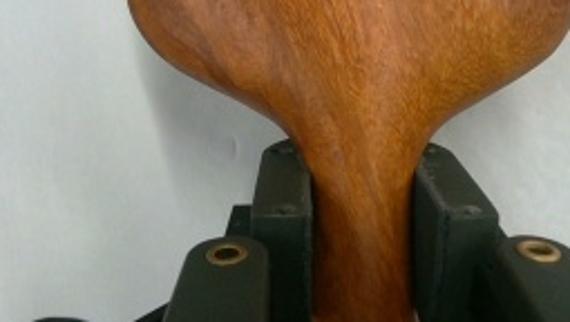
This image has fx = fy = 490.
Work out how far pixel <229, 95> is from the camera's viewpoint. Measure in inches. 3.8
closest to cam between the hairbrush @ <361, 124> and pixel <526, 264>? pixel <526, 264>
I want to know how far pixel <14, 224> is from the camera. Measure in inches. 4.7
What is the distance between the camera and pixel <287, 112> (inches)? 3.6
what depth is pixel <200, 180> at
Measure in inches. 4.6
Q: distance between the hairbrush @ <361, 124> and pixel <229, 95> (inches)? 1.1
